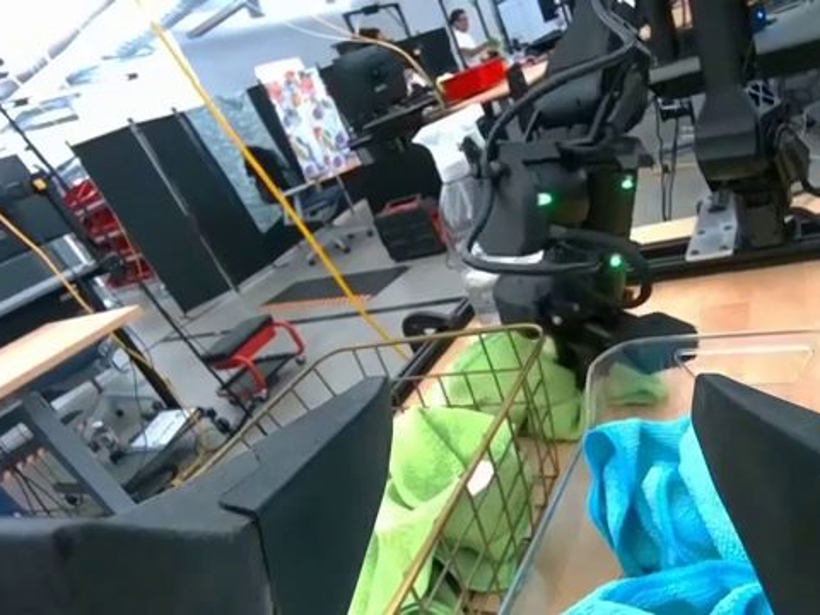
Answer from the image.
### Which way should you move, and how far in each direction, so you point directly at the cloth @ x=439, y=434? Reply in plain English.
Jog 1.9 inches left and 6.6 inches down.

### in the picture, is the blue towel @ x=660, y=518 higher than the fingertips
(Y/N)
N.

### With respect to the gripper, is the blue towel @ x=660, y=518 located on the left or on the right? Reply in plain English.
Right for the blue towel @ x=660, y=518.

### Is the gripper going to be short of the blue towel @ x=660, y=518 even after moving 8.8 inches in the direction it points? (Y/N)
N

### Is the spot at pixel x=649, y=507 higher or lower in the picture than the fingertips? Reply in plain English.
In the picture, the spot at pixel x=649, y=507 appears lower than the fingertips.

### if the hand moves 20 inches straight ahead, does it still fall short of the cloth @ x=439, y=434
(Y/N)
N

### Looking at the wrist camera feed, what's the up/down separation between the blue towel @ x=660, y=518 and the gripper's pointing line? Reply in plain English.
5.3 inches down relative to the gripper axis.

